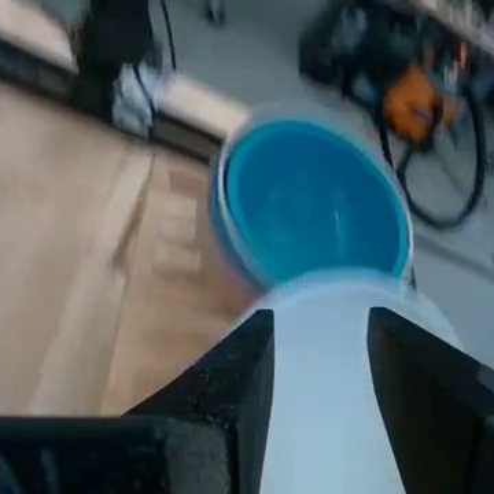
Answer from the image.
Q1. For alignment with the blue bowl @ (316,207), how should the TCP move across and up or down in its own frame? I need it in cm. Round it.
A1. Go 2 cm right and 4 cm down.

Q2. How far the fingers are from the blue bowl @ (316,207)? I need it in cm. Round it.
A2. My estimate: 26 cm.

